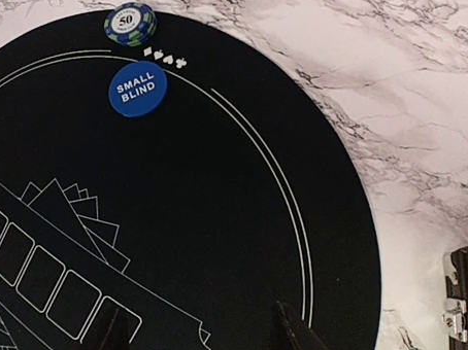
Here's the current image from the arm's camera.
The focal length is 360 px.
Which way does the blue small-blind disc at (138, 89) travel if it's shoved inward, toward the photo's middle, left or right? right
Of the right or left border of the picture, which does the blue small-blind disc sit away from? right
